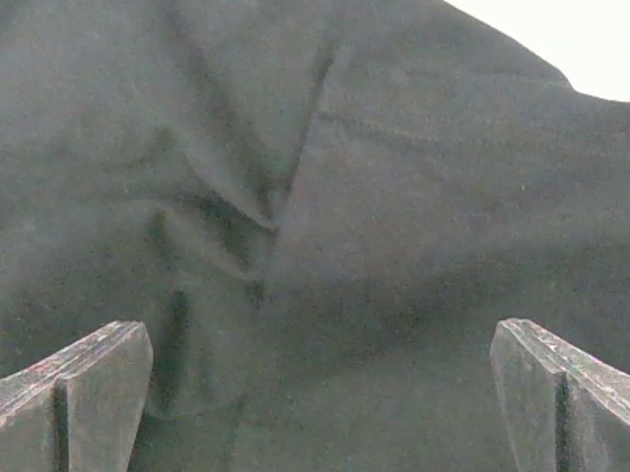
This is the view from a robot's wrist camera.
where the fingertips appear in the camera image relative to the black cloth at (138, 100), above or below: below
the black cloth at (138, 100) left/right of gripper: left
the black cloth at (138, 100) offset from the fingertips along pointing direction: 0.097 metres
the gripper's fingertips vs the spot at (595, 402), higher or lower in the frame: higher
